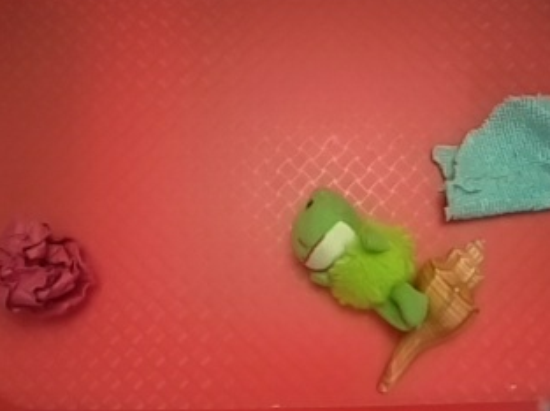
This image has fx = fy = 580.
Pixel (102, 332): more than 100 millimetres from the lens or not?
Yes.
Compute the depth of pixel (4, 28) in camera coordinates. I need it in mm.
342 millimetres.
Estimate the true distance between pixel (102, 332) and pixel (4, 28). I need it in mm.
180 millimetres.
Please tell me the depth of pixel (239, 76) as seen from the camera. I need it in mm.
325 millimetres.
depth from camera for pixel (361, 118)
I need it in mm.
315 millimetres.
